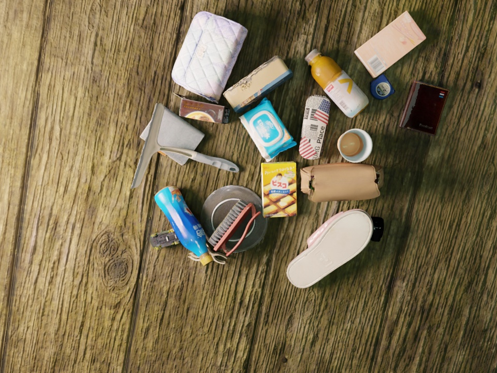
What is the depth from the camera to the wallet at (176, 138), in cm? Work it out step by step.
Edge pixels: (144, 128), (188, 159)
True size across the view ~ 13.6 cm
Size in the image = sqrt((188 - 144)**2 + (159 - 128)**2) = 54 px
Focal length ~ 480 px
Distance = focal length * true size / size in the image = 480 * 13.6 / 54 = 120.9 cm
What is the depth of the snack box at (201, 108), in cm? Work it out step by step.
Edge pixels: (173, 94), (229, 109)
True size across the view ~ 14.2 cm
Size in the image = sqrt((229 - 173)**2 + (109 - 94)**2) = 58 px
Distance = focal length * true size / size in the image = 480 * 14.2 / 58 = 117.5 cm
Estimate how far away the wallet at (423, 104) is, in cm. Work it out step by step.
Edge pixels: (431, 84), (416, 131)
True size across the view ~ 12.2 cm
Size in the image = sqrt((431 - 416)**2 + (131 - 84)**2) = 49 px
Distance = focal length * true size / size in the image = 480 * 12.2 / 49 = 119.5 cm
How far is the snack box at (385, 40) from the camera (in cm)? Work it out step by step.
Edge pixels: (363, 65), (416, 24)
True size across the view ~ 16.6 cm
Size in the image = sqrt((416 - 363)**2 + (65 - 24)**2) = 67 px
Distance = focal length * true size / size in the image = 480 * 16.6 / 67 = 118.9 cm
